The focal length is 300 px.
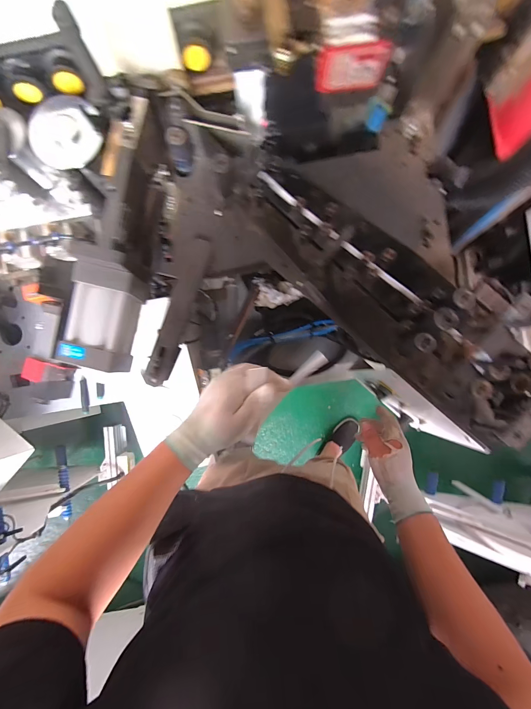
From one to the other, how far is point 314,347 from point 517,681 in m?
0.62

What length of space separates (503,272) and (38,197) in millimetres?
860

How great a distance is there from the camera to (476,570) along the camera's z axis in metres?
1.31

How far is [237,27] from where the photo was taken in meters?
0.37

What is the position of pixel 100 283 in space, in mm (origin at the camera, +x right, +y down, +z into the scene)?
(-223, -93, 409)

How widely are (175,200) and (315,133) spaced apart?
0.840 ft

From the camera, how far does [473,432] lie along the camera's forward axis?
0.46 metres

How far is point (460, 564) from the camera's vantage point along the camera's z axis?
15.10 inches

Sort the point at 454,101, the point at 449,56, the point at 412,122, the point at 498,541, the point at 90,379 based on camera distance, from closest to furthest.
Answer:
the point at 449,56 < the point at 412,122 < the point at 454,101 < the point at 90,379 < the point at 498,541

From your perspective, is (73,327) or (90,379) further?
(90,379)

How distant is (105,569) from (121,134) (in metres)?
0.50

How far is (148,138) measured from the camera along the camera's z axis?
41.8 centimetres

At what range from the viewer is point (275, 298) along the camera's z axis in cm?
70.5

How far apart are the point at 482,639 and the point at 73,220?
2.624 feet

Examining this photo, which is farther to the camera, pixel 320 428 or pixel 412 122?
pixel 320 428

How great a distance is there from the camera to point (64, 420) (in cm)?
90.7

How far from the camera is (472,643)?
1.029 ft

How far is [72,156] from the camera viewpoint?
16.79 inches

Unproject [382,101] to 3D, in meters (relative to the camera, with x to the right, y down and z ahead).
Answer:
(0.157, -0.336, 0.445)

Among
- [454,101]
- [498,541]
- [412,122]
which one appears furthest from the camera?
[498,541]

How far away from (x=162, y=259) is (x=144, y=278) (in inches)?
1.62

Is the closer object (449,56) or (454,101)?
(449,56)

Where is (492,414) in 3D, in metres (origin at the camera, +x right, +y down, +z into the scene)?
(0.334, 0.092, 0.445)
